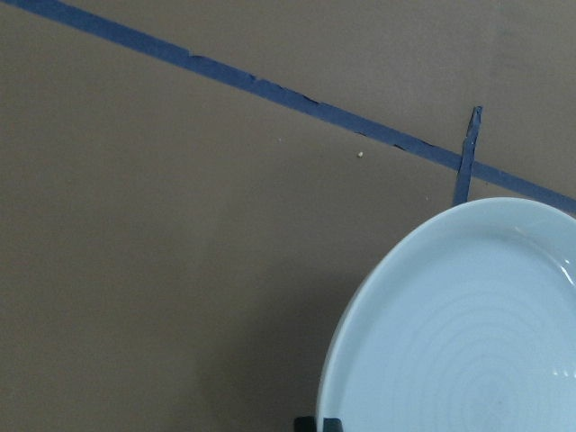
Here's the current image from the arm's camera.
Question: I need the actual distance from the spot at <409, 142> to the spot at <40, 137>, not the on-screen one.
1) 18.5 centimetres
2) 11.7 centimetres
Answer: 1)

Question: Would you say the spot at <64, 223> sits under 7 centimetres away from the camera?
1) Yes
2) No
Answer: 2)

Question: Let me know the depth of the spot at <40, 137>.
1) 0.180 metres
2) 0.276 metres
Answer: 1)

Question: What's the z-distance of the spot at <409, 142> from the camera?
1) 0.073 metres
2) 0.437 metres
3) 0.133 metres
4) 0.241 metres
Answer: 4)

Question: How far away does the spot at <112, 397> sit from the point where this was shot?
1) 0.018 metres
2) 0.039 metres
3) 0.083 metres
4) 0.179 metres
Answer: 4)

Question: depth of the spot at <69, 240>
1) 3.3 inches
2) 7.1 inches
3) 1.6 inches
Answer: 2)

